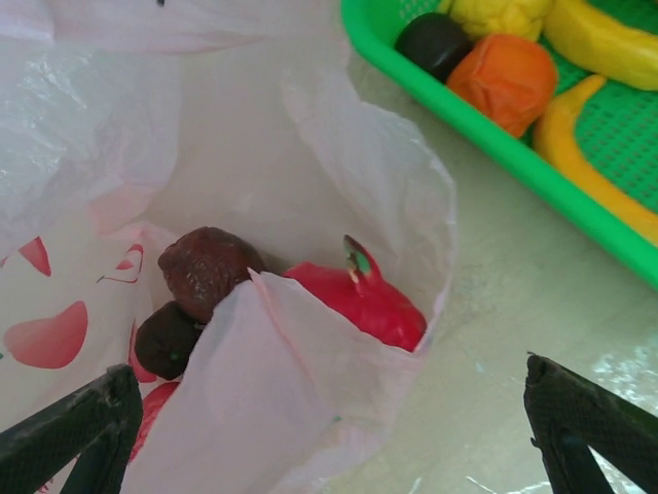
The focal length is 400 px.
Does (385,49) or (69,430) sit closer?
(69,430)

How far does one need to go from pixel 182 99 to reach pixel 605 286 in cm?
42.2

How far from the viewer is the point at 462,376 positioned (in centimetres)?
29.9

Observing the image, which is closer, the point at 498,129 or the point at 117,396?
the point at 117,396

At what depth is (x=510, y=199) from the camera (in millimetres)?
317

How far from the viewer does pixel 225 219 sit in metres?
0.382

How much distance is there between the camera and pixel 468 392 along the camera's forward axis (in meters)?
0.295

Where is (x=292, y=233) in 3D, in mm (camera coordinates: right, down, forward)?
(-29, -10, 360)

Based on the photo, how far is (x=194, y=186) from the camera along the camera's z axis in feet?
1.309

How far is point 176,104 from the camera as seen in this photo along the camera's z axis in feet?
1.381

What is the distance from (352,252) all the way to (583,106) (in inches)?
8.89

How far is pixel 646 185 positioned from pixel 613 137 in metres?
0.043

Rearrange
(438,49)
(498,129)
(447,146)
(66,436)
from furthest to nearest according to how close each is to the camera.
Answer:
(447,146) → (438,49) → (498,129) → (66,436)

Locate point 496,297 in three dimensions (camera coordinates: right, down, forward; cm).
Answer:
(13.0, 4.1, 30.4)

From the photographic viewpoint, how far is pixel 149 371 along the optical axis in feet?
0.992

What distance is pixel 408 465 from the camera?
0.968 feet

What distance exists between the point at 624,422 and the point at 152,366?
0.301 m

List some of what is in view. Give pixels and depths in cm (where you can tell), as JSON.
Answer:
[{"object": "yellow lumpy fruit", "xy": [504, 12]}, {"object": "red fruit", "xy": [369, 301], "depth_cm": 23.8}]
